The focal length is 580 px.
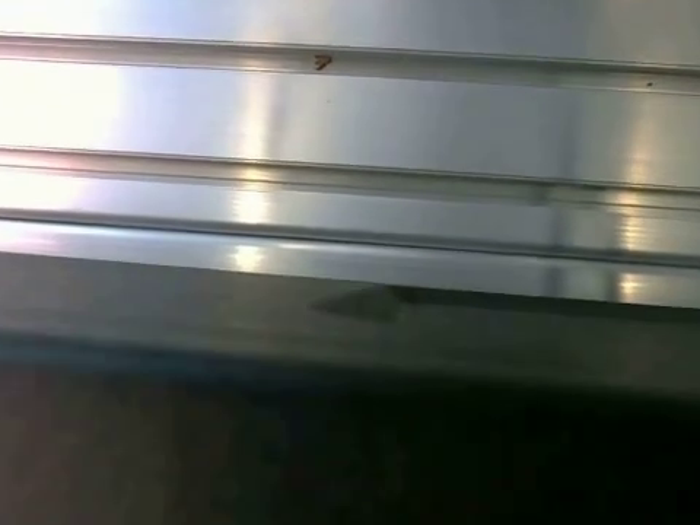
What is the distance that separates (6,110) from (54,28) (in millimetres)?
37

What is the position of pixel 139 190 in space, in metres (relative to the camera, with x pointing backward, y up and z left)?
(-0.227, 0.028, 0.082)

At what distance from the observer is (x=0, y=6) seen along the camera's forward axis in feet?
0.708

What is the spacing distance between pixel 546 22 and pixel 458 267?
91mm

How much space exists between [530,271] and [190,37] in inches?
5.98

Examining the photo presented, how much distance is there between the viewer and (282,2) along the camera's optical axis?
0.674ft

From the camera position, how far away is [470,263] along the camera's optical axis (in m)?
0.218

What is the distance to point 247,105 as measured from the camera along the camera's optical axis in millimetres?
215

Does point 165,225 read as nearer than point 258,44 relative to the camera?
No

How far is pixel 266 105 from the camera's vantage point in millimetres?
214

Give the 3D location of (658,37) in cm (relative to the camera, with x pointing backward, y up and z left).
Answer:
(-19.3, 7.7, -10.6)

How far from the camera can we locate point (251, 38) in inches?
8.20

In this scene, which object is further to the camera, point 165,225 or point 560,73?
point 165,225

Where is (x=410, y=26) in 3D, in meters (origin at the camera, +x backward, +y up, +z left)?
(-0.202, 0.083, -0.021)

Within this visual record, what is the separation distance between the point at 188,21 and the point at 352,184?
83mm

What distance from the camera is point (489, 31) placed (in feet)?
0.651

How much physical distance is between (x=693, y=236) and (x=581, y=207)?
43 millimetres

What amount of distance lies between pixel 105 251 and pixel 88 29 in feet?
0.270

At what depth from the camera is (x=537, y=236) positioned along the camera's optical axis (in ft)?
0.704

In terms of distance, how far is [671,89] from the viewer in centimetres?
20.0
